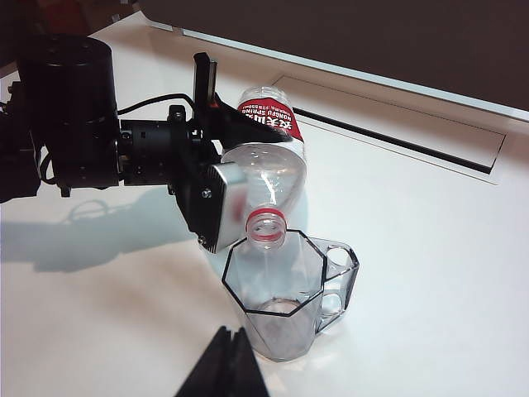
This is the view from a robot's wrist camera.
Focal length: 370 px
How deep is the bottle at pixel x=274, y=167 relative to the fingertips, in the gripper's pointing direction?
20.8cm

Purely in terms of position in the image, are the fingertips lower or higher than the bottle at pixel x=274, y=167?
lower

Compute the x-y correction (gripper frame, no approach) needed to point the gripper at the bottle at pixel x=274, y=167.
0.9cm right; 5.6cm down

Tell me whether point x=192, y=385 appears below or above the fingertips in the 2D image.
below

